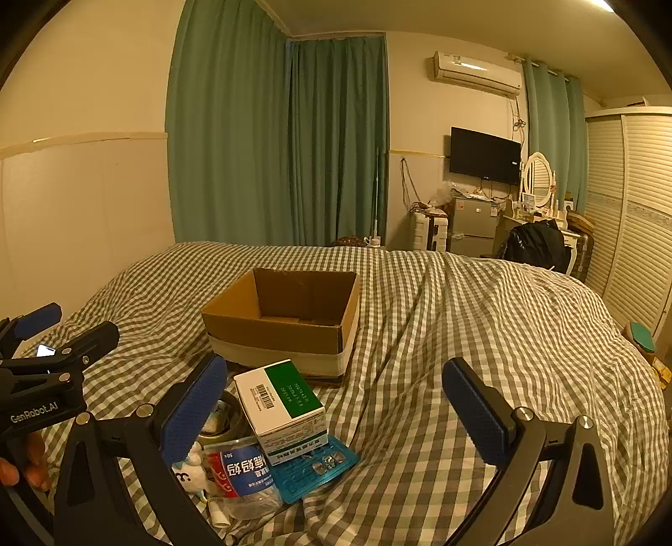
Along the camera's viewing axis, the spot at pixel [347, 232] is 248 cm out.
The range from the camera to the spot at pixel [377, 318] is 50 cm.
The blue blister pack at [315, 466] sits 22 cm from the camera.
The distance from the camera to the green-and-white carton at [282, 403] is 23 cm.
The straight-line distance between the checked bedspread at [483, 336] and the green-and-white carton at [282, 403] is 25 cm.
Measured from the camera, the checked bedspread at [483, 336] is 29 cm away.
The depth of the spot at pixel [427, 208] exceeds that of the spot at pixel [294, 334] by 154 cm.
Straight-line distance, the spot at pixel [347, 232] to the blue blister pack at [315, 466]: 236 cm.
